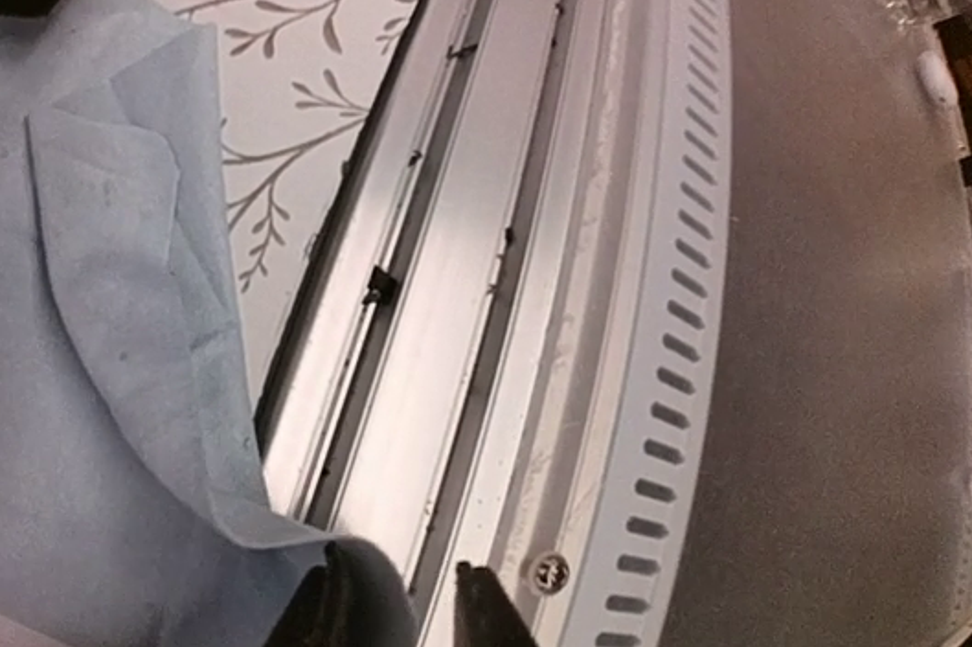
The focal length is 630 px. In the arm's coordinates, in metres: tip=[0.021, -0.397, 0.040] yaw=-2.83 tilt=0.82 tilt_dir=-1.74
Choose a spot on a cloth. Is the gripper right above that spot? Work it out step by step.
Cloth: at (33, 429)
Spot straight below the gripper: (392, 587)
Error right in the image ≈ -0.062 m
Error up in the image ≈ 0.024 m
Image right, in the arm's axes = (cos(yaw), sin(yaw)) = (cos(-2.83), sin(-2.83)) = (-0.952, -0.307)
Image up, in the arm's axes = (-sin(yaw), cos(yaw)) = (0.307, -0.952)
Move = error right × image right + error up × image up = -0.062 × (-0.952, -0.307) + 0.024 × (0.307, -0.952) = (0.066, -0.004) m
New position = tip + move = (0.021, -0.397) + (0.066, -0.004) = (0.087, -0.401) m
Distance to move = √(0.066² + (-0.004)²) = 0.066 m
Lined up (within 0.02 m)? 0.066 ≥ 0.02, so no
